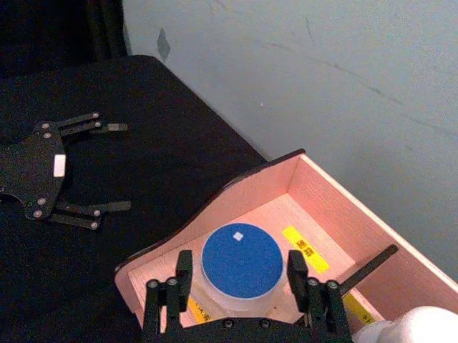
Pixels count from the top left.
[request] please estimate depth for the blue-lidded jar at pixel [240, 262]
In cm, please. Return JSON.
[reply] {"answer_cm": 17}
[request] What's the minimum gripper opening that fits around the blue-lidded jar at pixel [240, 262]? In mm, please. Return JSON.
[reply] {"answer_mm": 50}
